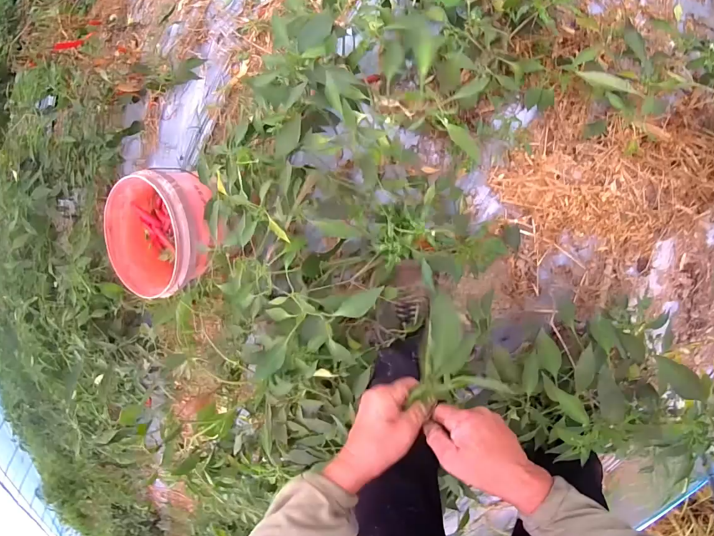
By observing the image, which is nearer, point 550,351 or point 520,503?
point 520,503

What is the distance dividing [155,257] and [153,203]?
144mm

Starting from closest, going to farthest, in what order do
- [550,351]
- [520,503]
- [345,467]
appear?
[520,503] → [345,467] → [550,351]

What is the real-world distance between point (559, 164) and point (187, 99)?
3.242 feet

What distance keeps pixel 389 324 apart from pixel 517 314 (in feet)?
0.99

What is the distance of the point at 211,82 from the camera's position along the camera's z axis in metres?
0.93

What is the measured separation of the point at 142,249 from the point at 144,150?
44.3 centimetres

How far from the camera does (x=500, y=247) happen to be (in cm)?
79.0

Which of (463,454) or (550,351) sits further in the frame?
(550,351)

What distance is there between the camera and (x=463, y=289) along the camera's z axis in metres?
0.84

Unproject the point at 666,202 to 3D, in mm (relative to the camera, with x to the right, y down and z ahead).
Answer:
(632, -150, 592)

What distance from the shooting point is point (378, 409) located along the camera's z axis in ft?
1.12

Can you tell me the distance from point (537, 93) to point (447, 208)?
0.29m

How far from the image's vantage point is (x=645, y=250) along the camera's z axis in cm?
68.1

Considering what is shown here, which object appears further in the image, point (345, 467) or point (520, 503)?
point (345, 467)

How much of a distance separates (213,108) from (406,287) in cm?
74.1

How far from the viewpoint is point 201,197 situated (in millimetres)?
825

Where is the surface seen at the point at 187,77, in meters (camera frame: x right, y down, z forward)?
(-0.484, -0.520, 0.880)

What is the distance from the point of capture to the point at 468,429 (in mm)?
308

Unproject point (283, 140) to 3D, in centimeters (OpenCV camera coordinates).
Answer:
(-12.8, -21.2, 60.9)

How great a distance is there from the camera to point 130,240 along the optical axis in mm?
887

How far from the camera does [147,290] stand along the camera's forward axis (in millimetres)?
860

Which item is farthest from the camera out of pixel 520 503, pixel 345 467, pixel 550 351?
pixel 550 351
